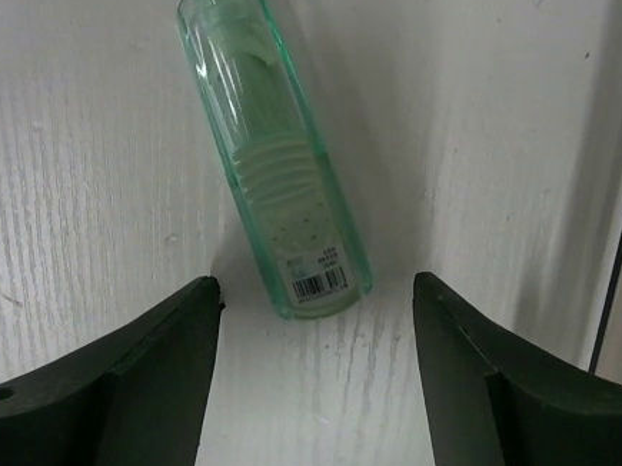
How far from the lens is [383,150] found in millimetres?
145

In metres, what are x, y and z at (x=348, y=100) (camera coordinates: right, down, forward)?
(0.009, -0.033, 0.141)

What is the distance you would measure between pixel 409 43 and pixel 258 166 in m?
0.048

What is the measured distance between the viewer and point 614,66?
0.142 meters

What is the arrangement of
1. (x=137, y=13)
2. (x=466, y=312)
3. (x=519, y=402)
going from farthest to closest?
(x=137, y=13) > (x=466, y=312) > (x=519, y=402)

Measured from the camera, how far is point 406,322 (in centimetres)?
16.2

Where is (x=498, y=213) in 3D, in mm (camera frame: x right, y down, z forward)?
(51, -5, 153)

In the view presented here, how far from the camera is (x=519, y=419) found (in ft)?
0.206

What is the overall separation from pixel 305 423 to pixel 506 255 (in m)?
0.077

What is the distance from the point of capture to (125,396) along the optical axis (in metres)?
0.085

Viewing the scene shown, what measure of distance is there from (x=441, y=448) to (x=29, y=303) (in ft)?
0.365

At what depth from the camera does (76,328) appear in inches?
6.16

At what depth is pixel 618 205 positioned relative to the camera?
154mm

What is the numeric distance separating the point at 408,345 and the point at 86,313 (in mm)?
90

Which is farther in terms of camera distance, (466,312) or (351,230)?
(351,230)

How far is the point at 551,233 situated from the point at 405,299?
4.5 cm

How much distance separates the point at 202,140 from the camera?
142mm

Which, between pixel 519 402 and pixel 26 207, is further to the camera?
pixel 26 207

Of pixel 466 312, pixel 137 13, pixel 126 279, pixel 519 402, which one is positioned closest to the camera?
pixel 519 402

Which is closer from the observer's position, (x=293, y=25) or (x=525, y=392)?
(x=525, y=392)

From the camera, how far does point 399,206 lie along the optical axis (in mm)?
151

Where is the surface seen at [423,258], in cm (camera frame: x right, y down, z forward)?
(3.1, 0.7, 15.6)
